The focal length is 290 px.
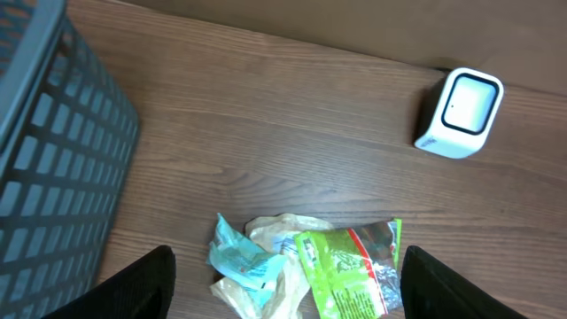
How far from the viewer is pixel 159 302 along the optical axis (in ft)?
0.277

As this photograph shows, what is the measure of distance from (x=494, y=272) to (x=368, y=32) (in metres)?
0.447

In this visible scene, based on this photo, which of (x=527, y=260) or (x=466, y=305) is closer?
(x=466, y=305)

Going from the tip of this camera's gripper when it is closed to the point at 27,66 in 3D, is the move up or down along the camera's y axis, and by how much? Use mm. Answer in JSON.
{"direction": "up", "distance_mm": 97}

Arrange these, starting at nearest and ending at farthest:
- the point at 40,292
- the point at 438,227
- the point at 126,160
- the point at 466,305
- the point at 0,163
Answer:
the point at 466,305, the point at 0,163, the point at 40,292, the point at 126,160, the point at 438,227

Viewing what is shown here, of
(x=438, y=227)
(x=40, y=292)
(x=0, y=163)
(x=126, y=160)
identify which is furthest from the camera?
(x=438, y=227)

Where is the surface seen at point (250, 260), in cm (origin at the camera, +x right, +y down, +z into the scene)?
(-4.6, 13.4, 38.3)

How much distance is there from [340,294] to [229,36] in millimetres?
457

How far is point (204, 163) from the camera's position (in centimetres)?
46.5

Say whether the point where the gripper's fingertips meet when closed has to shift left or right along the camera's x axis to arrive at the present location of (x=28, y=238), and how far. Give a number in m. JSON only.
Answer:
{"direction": "left", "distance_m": 0.215}

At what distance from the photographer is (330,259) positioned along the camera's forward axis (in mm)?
401

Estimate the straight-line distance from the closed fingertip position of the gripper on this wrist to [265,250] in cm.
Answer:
32.1

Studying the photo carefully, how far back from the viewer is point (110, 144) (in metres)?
0.354

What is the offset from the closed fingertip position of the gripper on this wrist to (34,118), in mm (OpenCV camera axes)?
(-192, -67, 125)

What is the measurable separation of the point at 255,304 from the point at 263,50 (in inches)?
16.15

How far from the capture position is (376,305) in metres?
0.390

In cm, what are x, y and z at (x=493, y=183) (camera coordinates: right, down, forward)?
(36.3, 4.0, 49.7)

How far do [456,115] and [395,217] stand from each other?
184 mm

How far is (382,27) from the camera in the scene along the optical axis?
46.1 centimetres

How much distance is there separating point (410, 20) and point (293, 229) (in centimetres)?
36.1

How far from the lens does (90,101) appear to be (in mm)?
294

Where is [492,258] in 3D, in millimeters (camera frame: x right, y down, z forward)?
(343, 161, 471)

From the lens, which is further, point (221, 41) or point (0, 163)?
point (221, 41)

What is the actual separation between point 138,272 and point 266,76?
463mm

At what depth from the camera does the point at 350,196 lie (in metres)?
0.472

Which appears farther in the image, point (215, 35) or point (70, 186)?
point (215, 35)

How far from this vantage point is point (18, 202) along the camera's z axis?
0.220 meters
